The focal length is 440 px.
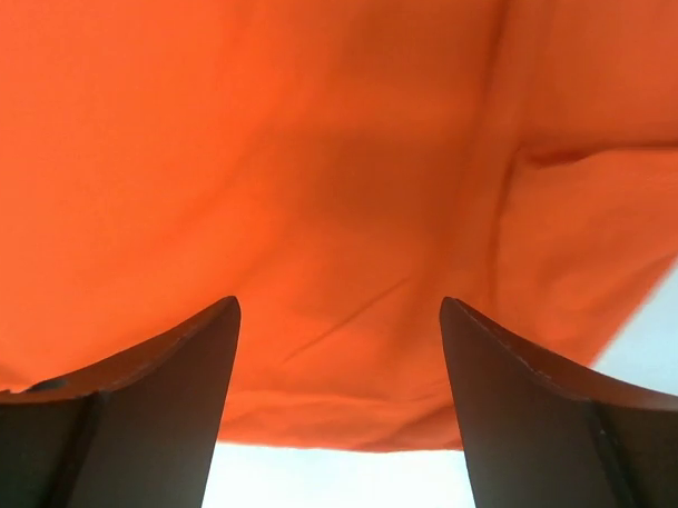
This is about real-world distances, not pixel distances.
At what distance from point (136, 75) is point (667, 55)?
0.245m

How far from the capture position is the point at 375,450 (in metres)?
0.255

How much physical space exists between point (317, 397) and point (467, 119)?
171mm

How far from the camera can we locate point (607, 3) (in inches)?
6.64

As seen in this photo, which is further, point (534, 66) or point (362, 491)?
point (362, 491)

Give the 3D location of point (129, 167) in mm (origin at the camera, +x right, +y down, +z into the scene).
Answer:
(-119, -49, 246)

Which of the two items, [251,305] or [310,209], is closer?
[310,209]

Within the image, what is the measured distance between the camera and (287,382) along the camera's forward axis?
256 millimetres

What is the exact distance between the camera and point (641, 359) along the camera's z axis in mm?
203

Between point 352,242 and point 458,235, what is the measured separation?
5.3 centimetres

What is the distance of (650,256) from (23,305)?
369 mm

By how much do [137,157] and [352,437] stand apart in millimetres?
204

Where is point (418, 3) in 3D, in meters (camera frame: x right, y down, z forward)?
(0.034, -0.107, 0.186)

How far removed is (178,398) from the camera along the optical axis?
0.096 metres

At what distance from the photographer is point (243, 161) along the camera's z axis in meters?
0.227

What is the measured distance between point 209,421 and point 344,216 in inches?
5.00

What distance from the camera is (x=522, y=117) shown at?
0.608ft

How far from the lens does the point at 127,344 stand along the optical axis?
0.282 meters

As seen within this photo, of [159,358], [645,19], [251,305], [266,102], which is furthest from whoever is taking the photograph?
[251,305]

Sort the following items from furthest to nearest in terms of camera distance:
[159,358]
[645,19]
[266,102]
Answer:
[266,102] → [645,19] → [159,358]

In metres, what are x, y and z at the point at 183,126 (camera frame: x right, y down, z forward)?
(-0.083, -0.068, 0.231)

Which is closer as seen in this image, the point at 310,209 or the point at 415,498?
the point at 310,209

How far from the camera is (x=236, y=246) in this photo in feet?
0.791
